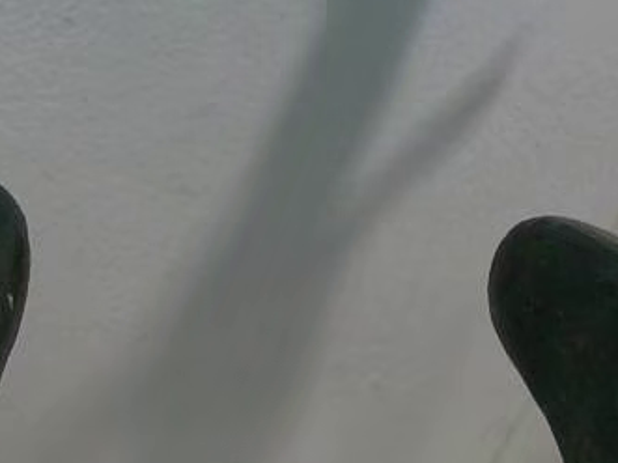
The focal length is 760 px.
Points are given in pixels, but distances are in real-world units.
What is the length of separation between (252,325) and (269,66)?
15.6cm

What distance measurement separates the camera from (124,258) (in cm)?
32.8

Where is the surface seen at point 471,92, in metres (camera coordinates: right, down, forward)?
(0.072, -0.063, 0.352)

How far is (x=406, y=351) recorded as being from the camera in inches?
18.84

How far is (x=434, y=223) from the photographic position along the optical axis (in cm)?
40.4

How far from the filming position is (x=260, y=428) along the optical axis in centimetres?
47.1

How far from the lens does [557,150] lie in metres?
0.41

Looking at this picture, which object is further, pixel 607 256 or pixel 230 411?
pixel 230 411

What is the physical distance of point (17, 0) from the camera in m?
0.23

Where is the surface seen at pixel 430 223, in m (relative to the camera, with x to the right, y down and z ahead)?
(0.061, -0.004, 0.402)

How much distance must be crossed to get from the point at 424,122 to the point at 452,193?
0.06 metres

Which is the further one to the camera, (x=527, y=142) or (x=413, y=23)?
(x=527, y=142)

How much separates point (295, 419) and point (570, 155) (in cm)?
22.3

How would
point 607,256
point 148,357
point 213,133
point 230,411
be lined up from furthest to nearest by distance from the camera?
point 230,411 → point 148,357 → point 213,133 → point 607,256

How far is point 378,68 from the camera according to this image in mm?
318

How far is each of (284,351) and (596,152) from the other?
0.651ft

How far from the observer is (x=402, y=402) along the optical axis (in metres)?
0.52

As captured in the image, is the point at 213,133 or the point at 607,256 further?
the point at 213,133

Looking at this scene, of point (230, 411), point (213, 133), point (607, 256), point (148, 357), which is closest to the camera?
point (607, 256)

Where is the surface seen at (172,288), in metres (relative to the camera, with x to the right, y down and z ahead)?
(-0.064, 0.027, 0.354)

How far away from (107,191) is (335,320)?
0.17 meters

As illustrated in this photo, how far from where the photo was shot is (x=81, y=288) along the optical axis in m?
0.33

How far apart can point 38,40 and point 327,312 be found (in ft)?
0.75
